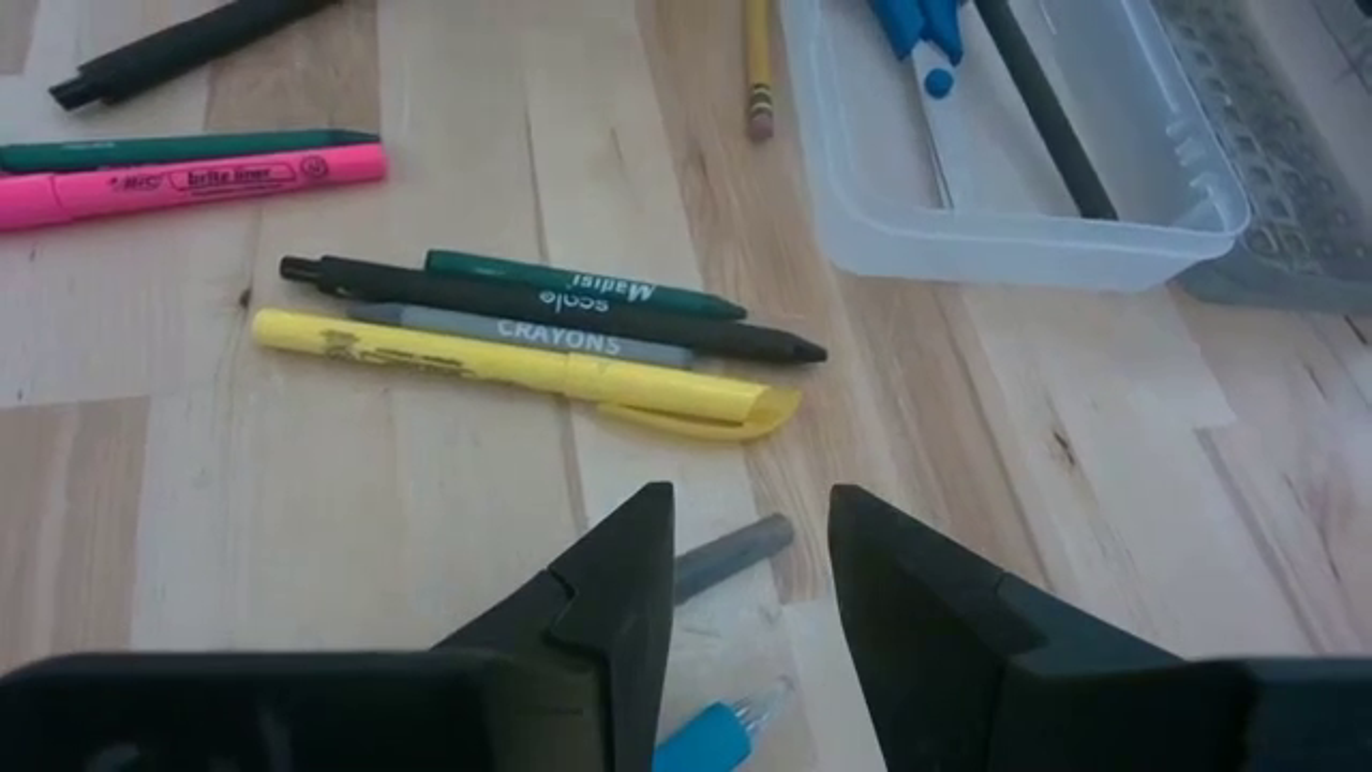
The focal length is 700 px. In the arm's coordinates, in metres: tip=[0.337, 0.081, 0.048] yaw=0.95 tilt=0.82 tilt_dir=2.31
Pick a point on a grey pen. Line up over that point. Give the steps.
Grey pen: pixel (554, 339)
Spot straight below the gripper: (674, 582)
Error right in the image ≈ -0.034 m
Error up in the image ≈ 0.059 m
Image right, in the arm's axes = (cos(yaw), sin(yaw)) = (cos(0.95), sin(0.95)) = (0.582, 0.813)
Image up, in the arm's axes = (-sin(yaw), cos(yaw)) = (-0.813, 0.582)
Move = error right · image right + error up · image up = -0.034 · (0.582, 0.813) + 0.059 · (-0.813, 0.582) = (-0.068, 0.007) m
New position = tip + move = (0.337, 0.081) + (-0.068, 0.007) = (0.269, 0.088) m
Distance to move = √((-0.068)² + 0.007²) = 0.068 m
Lined up before moving (within 0.02 m)? 0.068 ≥ 0.02, so no
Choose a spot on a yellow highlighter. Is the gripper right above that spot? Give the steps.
Yellow highlighter: pixel (697, 406)
Spot straight below the gripper: (674, 582)
Error right in the image ≈ 0.004 m
Error up in the image ≈ 0.044 m
Image right, in the arm's axes = (cos(yaw), sin(yaw)) = (cos(0.95), sin(0.95)) = (0.582, 0.813)
Image up, in the arm's axes = (-sin(yaw), cos(yaw)) = (-0.813, 0.582)
Move = error right · image right + error up · image up = 0.004 · (0.582, 0.813) + 0.044 · (-0.813, 0.582) = (-0.033, 0.029) m
New position = tip + move = (0.337, 0.081) + (-0.033, 0.029) = (0.304, 0.110) m
Distance to move = √((-0.033)² + 0.029²) = 0.044 m
Lined up (within 0.02 m)? 0.044 ≥ 0.02, so no
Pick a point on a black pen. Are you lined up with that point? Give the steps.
Black pen: pixel (354, 279)
Spot straight below the gripper: (674, 582)
Error right in the image ≈ -0.084 m
Error up in the image ≈ 0.070 m
Image right, in the arm's axes = (cos(yaw), sin(yaw)) = (cos(0.95), sin(0.95)) = (0.582, 0.813)
Image up, in the arm's axes = (-sin(yaw), cos(yaw)) = (-0.813, 0.582)
Move = error right · image right + error up · image up = -0.084 · (0.582, 0.813) + 0.070 · (-0.813, 0.582) = (-0.106, -0.028) m
New position = tip + move = (0.337, 0.081) + (-0.106, -0.028) = (0.231, 0.053) m
Distance to move = √((-0.106)² + (-0.028)²) = 0.110 m
Lined up (within 0.02 m)? 0.110 ≥ 0.02, so no
